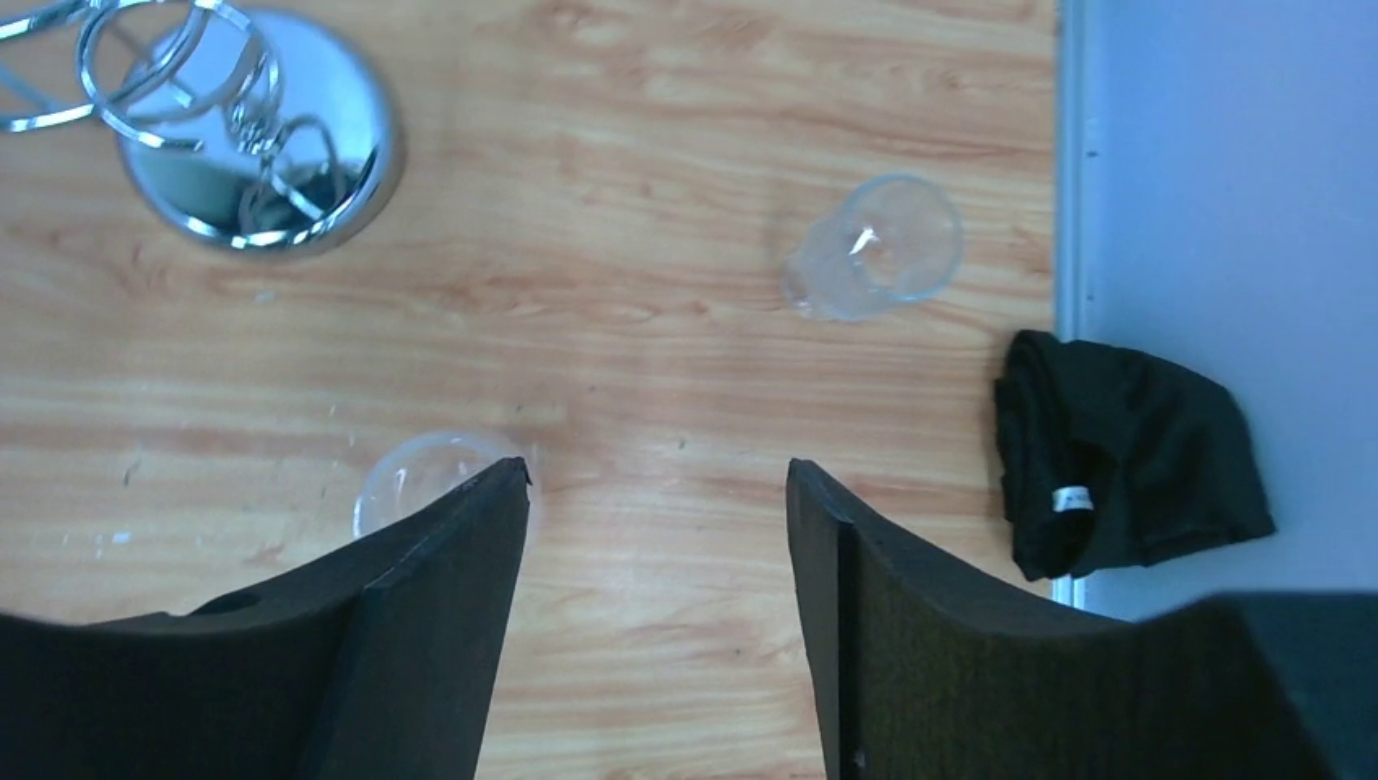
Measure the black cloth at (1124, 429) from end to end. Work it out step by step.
True size ≈ 14.4 cm
Opposite edges: (1111, 346), (1147, 564)
Size in the image = √((1147 - 1111)² + (564 - 346)²) = 221 px
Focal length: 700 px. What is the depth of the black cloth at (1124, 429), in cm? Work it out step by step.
Depth = focal length × true size / size in the image = 700 × 14.4 / 221 = 45.6 cm
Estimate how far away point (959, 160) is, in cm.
49.6
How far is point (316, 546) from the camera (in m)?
0.398
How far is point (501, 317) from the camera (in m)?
0.427
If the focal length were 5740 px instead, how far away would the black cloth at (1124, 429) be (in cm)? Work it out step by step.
Depth = focal length × true size / size in the image = 5740 × 14.4 / 221 = 374.0 cm
